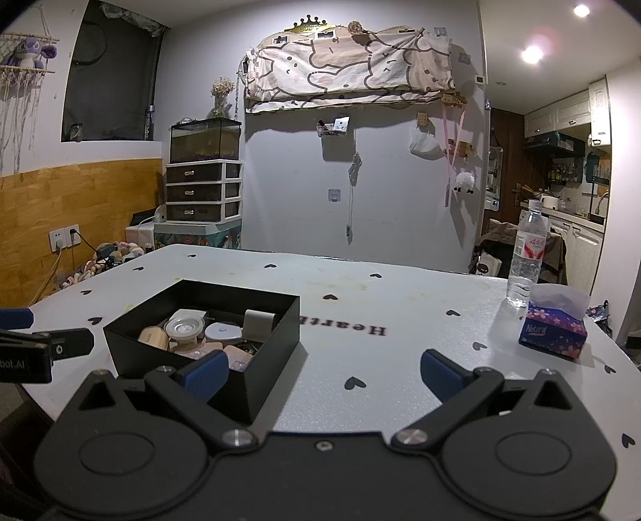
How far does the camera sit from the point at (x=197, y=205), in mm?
1224mm
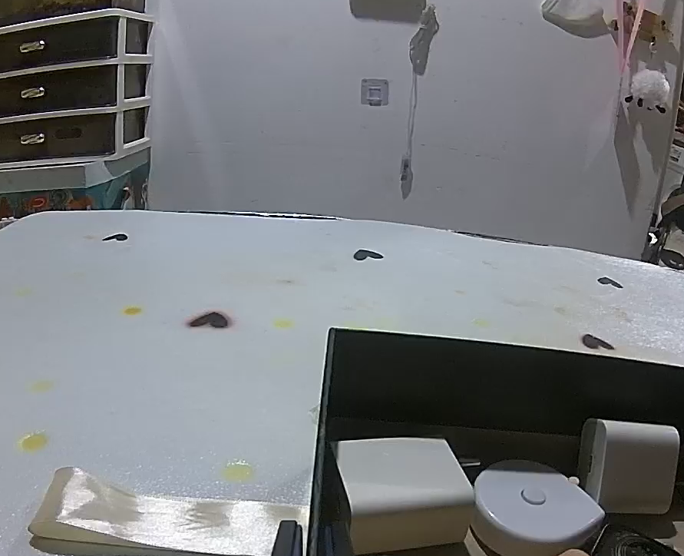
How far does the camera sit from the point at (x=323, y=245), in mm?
551mm
